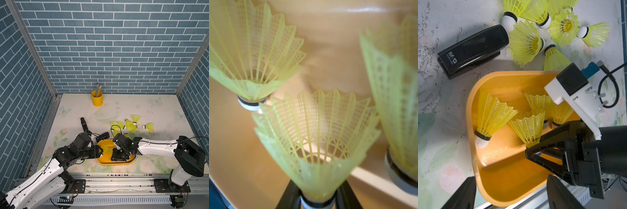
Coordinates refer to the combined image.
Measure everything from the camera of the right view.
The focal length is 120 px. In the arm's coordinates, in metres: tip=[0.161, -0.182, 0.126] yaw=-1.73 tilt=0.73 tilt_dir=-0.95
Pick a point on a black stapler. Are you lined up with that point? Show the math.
Black stapler: pixel (474, 50)
Where the gripper would land if lowered straight down: (477, 149)
Error right in the image ≈ -0.008 m
Error up in the image ≈ 0.130 m
Image right, in the arm's axes = (cos(yaw), sin(yaw)) = (cos(-1.73), sin(-1.73)) = (-0.159, -0.987)
Image up, in the arm's axes = (-sin(yaw), cos(yaw)) = (0.987, -0.159)
Move = error right · image right + error up · image up = -0.008 · (-0.159, -0.987) + 0.130 · (0.987, -0.159) = (0.130, -0.013) m
Target = tip + move = (0.161, -0.182) + (0.130, -0.013) = (0.291, -0.195) m
Length of the move = √(0.130² + (-0.013)²) = 0.131 m
Lined up (within 0.02 m)? 0.131 ≥ 0.02, so no
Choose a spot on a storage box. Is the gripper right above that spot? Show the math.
Storage box: pixel (503, 188)
Where the gripper would land if lowered straight down: (477, 149)
Error right in the image ≈ 0.034 m
Error up in the image ≈ -0.053 m
Image right, in the arm's axes = (cos(yaw), sin(yaw)) = (cos(-1.73), sin(-1.73)) = (-0.159, -0.987)
Image up, in the arm's axes = (-sin(yaw), cos(yaw)) = (0.987, -0.159)
Move = error right · image right + error up · image up = 0.034 · (-0.159, -0.987) + (-0.053) · (0.987, -0.159) = (-0.058, -0.025) m
Target = tip + move = (0.161, -0.182) + (-0.058, -0.025) = (0.103, -0.207) m
Length of the move = √((-0.058)² + (-0.025)²) = 0.063 m
Lined up (within 0.02 m)? 0.063 ≥ 0.02, so no
